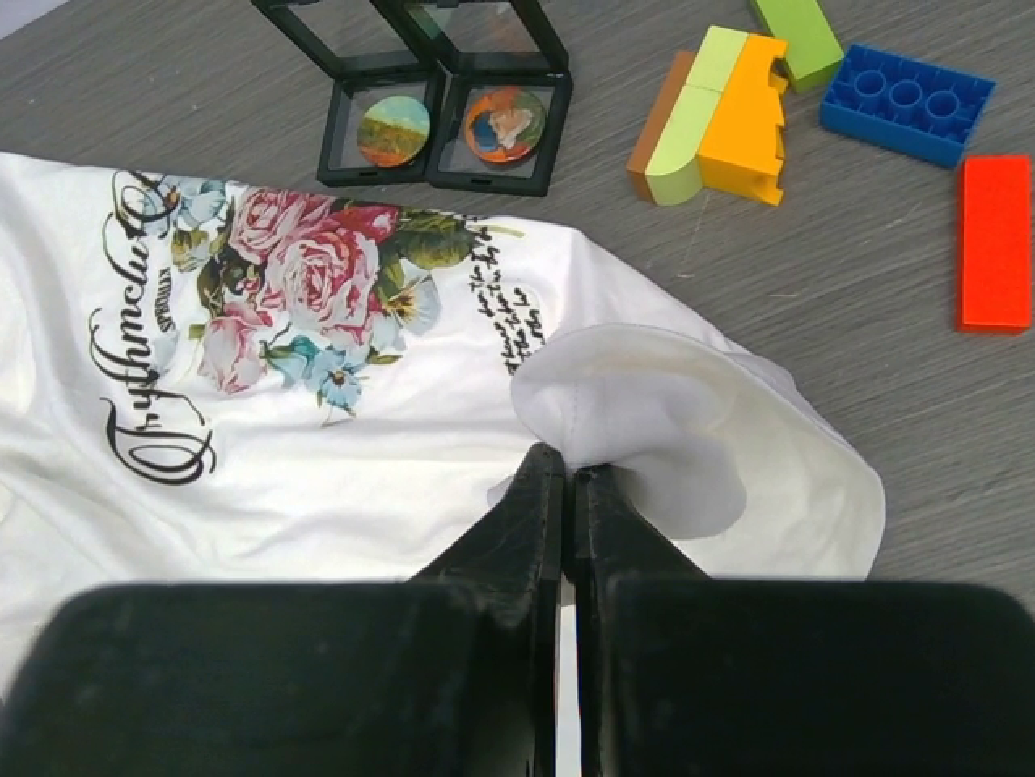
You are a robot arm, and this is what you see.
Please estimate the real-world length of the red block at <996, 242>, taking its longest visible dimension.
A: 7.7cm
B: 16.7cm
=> A: 7.7cm
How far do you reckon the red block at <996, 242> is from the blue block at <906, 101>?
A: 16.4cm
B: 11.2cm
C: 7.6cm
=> C: 7.6cm
